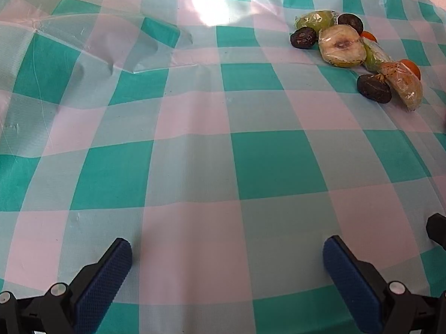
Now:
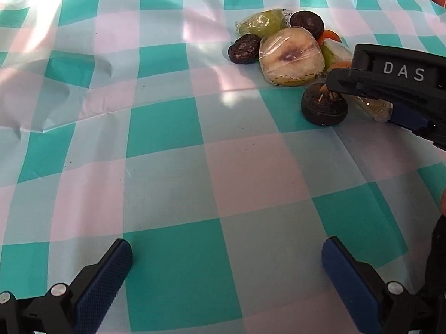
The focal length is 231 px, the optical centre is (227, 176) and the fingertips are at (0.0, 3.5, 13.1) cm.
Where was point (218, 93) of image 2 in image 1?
[288, 63]
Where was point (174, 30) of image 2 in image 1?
[243, 17]
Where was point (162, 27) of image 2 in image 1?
[233, 13]
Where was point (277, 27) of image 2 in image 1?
[328, 24]
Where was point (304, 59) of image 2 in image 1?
[352, 49]
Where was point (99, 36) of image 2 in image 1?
[181, 11]
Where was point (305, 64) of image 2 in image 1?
[353, 52]
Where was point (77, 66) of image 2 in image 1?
[165, 29]
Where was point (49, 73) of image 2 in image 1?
[144, 27]
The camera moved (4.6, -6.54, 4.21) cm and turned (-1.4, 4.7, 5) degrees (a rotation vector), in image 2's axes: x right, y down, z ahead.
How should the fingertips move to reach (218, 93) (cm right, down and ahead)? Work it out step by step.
In image 1: (288, 63)
Lens distortion: too large to triangulate
Depth by eye: about 19.2 cm
Right of the camera: about -0.8 cm
Down from the camera: about -7.2 cm
Offset = (right, down, depth) - fingertips = (-0.8, -7.2, 19.2) - (0.0, 3.5, 13.1) = (-0.8, -10.7, 6.1) cm
Would the fingertips close on that exact spot? no
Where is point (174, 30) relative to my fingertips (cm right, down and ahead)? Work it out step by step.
In image 1: (243, 17)
Lens distortion: too large to triangulate
Depth by eye: about 23.5 cm
Right of the camera: about -6.5 cm
Down from the camera: about -17.9 cm
Offset = (right, down, depth) - fingertips = (-6.5, -17.9, 23.5) - (0.0, 3.5, 13.1) = (-6.5, -21.4, 10.4) cm
Would the fingertips close on that exact spot? no
